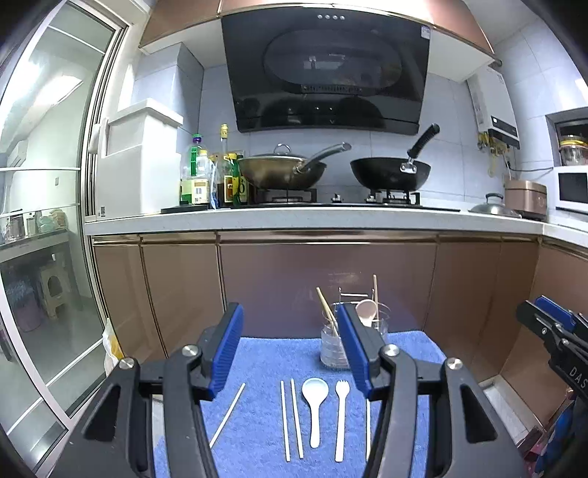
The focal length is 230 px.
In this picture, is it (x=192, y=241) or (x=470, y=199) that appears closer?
(x=192, y=241)

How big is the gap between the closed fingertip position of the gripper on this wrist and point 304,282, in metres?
0.40

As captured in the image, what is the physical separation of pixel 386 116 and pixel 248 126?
0.64 m

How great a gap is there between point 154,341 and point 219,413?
44.1 centimetres

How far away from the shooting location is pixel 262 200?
3.083ft

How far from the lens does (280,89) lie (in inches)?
30.32

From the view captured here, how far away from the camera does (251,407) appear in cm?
33.2

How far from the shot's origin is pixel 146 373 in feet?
0.21

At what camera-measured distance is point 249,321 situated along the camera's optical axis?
1.835ft

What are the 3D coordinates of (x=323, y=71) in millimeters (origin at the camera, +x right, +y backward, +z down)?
(116, -618, -628)

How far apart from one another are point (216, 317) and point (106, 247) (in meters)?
0.44

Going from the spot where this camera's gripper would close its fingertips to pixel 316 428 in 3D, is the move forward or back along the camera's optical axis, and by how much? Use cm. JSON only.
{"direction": "forward", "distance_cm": 14.2}

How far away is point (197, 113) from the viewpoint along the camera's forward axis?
941mm

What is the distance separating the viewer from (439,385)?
0.198 ft

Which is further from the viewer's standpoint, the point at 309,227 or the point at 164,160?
the point at 164,160

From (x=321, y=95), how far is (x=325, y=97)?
2.0cm

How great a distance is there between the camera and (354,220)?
48.1cm

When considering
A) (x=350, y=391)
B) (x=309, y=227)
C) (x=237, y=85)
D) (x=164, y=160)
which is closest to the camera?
(x=350, y=391)

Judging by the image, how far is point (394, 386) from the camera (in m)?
0.06

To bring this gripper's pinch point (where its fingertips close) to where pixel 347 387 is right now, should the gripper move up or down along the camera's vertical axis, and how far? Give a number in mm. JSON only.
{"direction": "down", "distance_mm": 239}

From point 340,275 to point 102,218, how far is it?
738 millimetres

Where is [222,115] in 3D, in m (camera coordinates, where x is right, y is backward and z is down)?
(-0.350, -0.966, -0.670)

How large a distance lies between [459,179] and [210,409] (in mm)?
1411

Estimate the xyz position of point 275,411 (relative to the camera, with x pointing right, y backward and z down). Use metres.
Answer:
(-0.028, -0.325, 0.291)

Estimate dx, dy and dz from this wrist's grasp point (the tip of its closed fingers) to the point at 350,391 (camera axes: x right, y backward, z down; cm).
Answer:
(11.5, -23.1, 24.4)

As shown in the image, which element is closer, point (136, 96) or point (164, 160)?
point (164, 160)

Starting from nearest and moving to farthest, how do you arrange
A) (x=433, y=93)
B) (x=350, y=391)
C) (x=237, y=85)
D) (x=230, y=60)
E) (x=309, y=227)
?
(x=350, y=391), (x=309, y=227), (x=230, y=60), (x=237, y=85), (x=433, y=93)
